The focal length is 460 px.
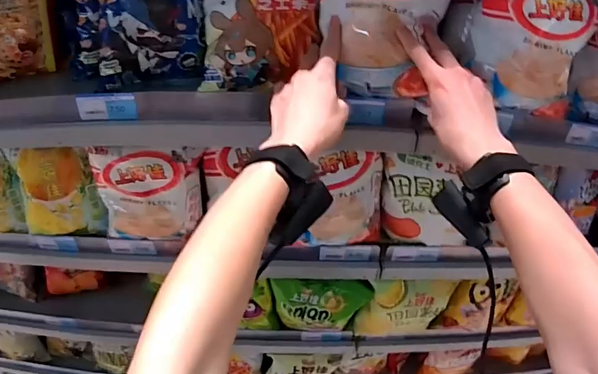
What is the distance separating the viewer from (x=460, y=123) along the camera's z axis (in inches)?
16.48

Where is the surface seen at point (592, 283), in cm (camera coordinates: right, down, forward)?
(21.4, 6.8, 28.1)

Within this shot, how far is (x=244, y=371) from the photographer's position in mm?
964

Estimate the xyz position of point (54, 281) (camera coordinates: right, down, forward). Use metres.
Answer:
(-0.506, 0.188, 0.838)

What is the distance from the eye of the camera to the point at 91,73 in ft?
1.96

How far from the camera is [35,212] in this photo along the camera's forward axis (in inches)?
24.67

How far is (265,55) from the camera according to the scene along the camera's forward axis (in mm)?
536

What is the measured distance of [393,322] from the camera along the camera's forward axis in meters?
0.79

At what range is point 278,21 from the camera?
523 millimetres

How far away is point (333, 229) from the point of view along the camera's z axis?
635 millimetres

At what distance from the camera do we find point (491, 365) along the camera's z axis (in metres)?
1.14

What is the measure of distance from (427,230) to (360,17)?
0.35 meters

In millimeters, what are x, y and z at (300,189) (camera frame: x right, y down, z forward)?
(2, 2, 413)
